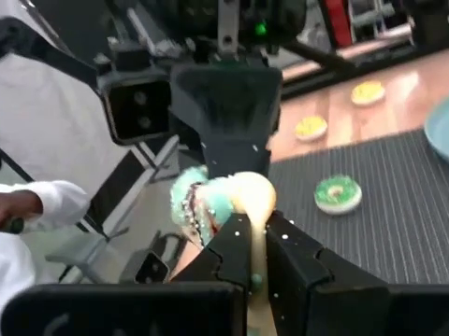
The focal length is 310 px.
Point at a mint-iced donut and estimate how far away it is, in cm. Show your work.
Pixel: (339, 195)
Edge pixels: (314, 195), (361, 195)
Size in the image = 361 - 314 = 47 px
Physical size ~ 4.9 cm
Depth = focal length * physical size / size in the image = 310 * 4.9 / 47 = 32.3 cm
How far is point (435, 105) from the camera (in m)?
0.39
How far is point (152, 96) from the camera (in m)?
0.20
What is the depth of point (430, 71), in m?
0.45
